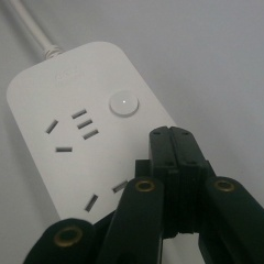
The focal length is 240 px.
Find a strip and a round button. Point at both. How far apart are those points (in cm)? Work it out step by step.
Strip: pixel (76, 136), depth ≈ 11.4 cm
Round button: pixel (123, 105), depth ≈ 12.1 cm
Difference in the image plane ≈ 2.7 cm
Depth difference = 12.1 − 11.4 = 0.7 cm
Total distance = √(difference in the image plane² + depth difference²) = √(2.7² + 0.7²) = 2.8 cm
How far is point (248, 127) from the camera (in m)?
0.156
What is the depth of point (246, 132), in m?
0.155
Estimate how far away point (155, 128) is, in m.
0.119
